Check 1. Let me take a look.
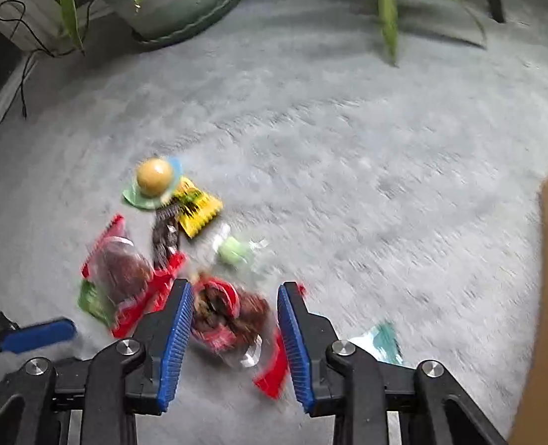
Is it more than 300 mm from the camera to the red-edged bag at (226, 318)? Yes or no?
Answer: no
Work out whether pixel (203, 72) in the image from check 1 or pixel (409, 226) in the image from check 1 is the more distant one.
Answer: Pixel (203, 72) in the image from check 1, by depth.
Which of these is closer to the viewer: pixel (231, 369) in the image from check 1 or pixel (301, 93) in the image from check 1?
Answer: Pixel (231, 369) in the image from check 1.
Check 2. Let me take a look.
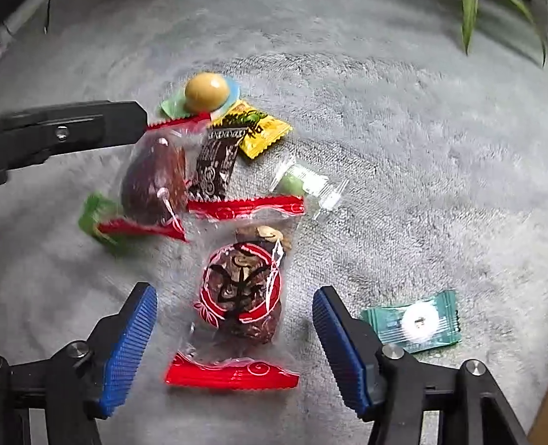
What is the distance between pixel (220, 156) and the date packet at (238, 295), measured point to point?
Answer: About 77 mm.
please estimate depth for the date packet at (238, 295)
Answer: 115 mm.
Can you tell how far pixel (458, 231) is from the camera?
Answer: It's about 135 mm away.
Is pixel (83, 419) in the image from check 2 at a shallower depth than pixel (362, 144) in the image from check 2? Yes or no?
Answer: yes
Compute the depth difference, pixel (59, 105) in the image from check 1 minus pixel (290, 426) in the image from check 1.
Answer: About 195 mm further away.
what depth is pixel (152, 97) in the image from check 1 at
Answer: Somewhere near 254 mm.
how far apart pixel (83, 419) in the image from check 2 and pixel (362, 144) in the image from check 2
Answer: roughly 165 mm
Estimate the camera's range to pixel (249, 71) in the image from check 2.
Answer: Approximately 189 mm.
